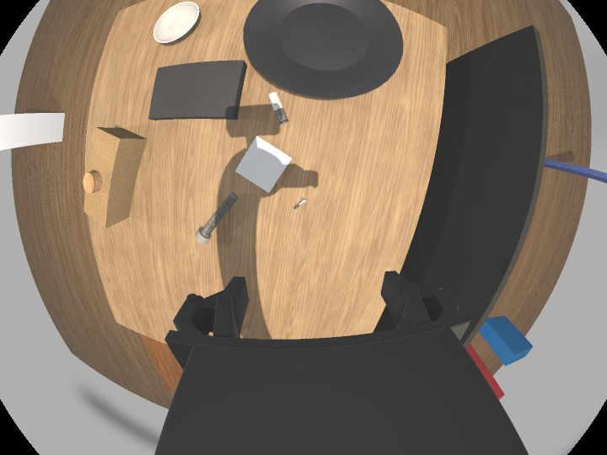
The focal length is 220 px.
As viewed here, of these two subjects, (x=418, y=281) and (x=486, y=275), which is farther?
(x=418, y=281)

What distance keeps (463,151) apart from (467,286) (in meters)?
0.270

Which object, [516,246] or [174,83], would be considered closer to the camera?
[516,246]

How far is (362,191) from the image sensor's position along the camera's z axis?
33.5 cm

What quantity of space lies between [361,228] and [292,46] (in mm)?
321

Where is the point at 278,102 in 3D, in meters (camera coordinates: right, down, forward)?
(-0.036, -0.181, 0.277)

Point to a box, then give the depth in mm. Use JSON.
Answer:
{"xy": [198, 90], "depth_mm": 256}

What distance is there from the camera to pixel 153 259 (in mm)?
374

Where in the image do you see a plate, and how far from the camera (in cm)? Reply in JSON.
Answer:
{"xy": [324, 45], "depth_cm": 25.3}

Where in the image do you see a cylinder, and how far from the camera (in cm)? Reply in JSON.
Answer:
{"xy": [92, 182], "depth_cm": 22.7}

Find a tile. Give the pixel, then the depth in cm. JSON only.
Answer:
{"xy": [263, 164], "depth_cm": 31.5}

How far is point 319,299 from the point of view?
1.319ft

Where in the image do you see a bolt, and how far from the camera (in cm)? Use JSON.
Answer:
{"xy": [222, 211], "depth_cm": 32.5}

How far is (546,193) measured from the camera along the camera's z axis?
4.002 ft

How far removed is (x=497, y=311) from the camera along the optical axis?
1.679m

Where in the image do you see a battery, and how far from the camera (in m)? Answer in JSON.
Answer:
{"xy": [278, 108], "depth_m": 0.279}

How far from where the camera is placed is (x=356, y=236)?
360 millimetres

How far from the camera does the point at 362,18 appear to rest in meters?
0.231

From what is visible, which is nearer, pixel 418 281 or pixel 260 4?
pixel 260 4

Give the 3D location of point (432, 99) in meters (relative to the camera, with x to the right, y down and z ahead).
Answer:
(0.220, -0.220, 0.280)

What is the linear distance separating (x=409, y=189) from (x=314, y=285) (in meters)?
0.241

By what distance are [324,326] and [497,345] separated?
2.397 m

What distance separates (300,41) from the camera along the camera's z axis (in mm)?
250
